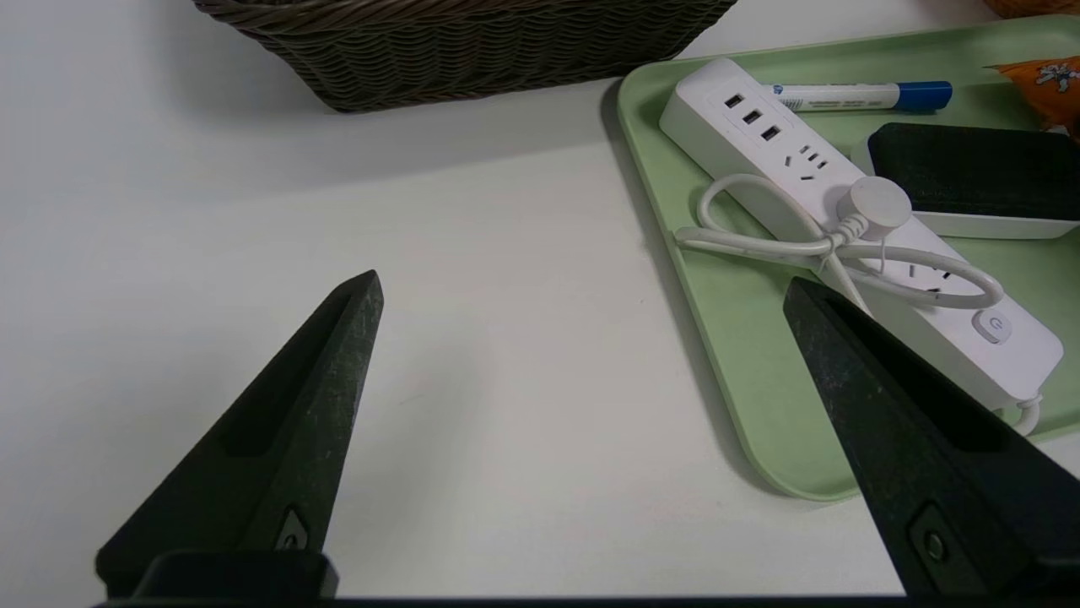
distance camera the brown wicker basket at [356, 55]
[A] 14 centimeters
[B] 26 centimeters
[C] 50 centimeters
B
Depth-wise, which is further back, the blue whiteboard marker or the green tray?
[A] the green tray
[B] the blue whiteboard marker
B
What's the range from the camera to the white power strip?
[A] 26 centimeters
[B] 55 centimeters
A
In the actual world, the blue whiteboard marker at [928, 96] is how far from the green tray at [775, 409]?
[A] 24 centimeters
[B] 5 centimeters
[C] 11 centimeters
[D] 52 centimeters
A
